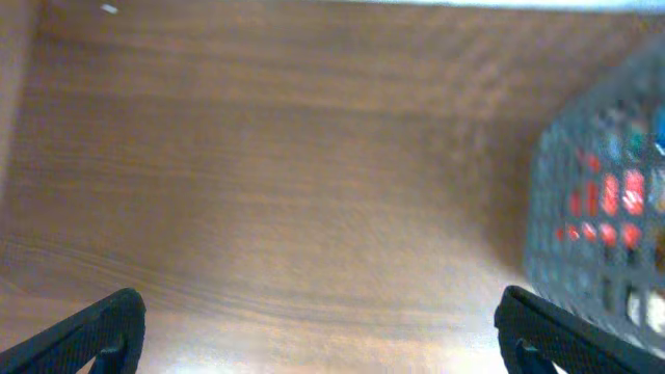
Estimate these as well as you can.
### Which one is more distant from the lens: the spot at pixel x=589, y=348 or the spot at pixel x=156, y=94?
The spot at pixel x=156, y=94.

